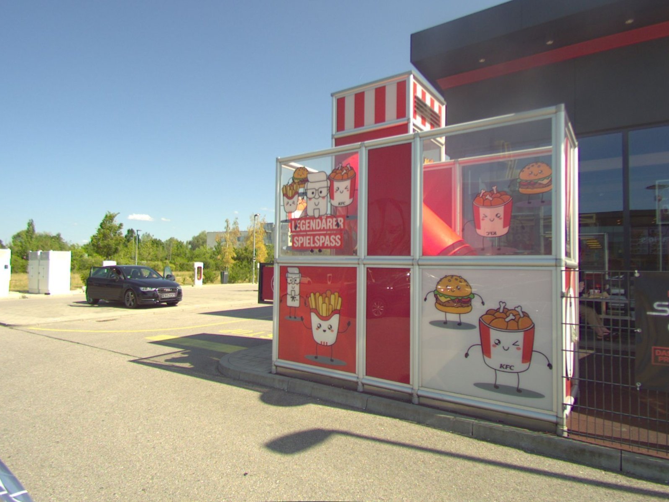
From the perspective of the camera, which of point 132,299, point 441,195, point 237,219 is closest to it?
point 441,195

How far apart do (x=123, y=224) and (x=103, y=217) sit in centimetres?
158

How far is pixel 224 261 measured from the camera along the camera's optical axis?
5979cm

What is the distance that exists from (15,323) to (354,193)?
9.42 metres

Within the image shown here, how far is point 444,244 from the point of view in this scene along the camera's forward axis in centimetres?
412

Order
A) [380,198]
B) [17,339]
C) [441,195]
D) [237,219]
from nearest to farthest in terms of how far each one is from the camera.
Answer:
[441,195] → [380,198] → [17,339] → [237,219]

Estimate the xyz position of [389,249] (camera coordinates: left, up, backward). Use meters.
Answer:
(-0.55, 0.01, -4.20)

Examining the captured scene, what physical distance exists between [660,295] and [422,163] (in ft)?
6.74

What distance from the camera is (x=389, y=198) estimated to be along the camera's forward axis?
4.22 m

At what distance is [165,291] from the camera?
1378 centimetres

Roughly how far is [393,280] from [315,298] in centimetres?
97

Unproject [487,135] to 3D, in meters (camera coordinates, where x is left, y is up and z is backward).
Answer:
(-1.39, 1.02, -3.87)

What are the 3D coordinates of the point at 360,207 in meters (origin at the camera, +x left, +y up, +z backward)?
(-0.27, 0.45, -4.39)

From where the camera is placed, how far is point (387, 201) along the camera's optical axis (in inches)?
167

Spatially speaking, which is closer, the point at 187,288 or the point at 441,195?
the point at 441,195

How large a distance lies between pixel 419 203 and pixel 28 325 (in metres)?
9.79

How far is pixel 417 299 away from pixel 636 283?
1636 mm

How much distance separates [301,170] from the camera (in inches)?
190

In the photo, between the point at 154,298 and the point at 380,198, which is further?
the point at 154,298

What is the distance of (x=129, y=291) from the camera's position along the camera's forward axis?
1354 cm

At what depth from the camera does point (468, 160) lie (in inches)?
160

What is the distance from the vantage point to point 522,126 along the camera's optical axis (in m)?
3.81

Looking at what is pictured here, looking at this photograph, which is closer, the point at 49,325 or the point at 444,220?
the point at 444,220
